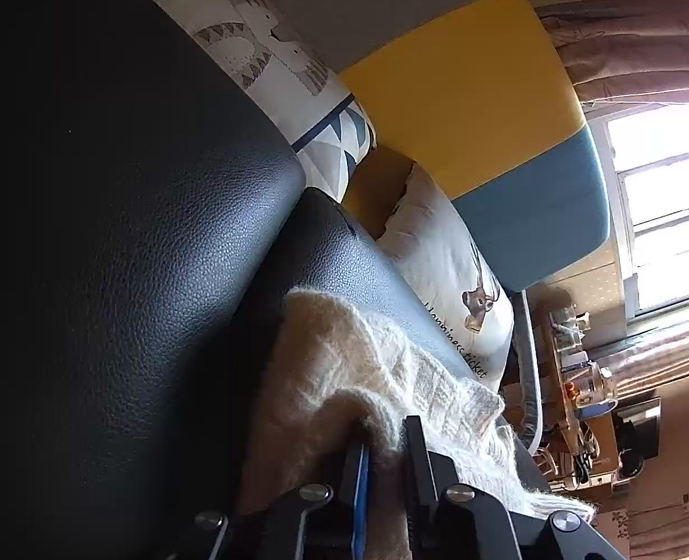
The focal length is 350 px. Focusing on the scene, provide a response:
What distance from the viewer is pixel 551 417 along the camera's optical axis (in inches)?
37.78

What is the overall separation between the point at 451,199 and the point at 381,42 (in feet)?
1.28

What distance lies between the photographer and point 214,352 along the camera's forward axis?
0.431 ft

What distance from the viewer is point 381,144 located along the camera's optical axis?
69.4 centimetres

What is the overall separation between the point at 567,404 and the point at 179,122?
1398 millimetres

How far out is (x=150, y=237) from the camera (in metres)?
0.12

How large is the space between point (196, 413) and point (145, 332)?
0.04 metres

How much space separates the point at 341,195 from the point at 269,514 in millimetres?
480

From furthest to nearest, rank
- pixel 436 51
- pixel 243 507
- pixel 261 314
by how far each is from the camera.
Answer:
pixel 436 51 → pixel 261 314 → pixel 243 507

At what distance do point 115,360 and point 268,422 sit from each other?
6.0 centimetres

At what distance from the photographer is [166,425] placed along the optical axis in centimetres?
10.2

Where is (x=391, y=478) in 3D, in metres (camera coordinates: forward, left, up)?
(0.090, -0.013, -0.059)

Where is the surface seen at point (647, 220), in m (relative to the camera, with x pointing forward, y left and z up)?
(0.983, -1.197, 0.305)

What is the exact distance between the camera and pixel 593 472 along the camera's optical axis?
1474mm

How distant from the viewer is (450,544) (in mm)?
58

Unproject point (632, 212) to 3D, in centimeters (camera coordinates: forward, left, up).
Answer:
(98.5, -110.0, 32.1)

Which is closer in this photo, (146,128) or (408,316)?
(146,128)

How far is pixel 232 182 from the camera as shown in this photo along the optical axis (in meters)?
0.17

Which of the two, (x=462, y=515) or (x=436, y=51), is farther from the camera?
(x=436, y=51)

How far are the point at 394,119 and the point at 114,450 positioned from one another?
28.02 inches

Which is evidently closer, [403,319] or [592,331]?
[403,319]

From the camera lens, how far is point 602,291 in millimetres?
1185

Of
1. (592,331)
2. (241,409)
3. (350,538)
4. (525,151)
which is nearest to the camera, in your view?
(350,538)
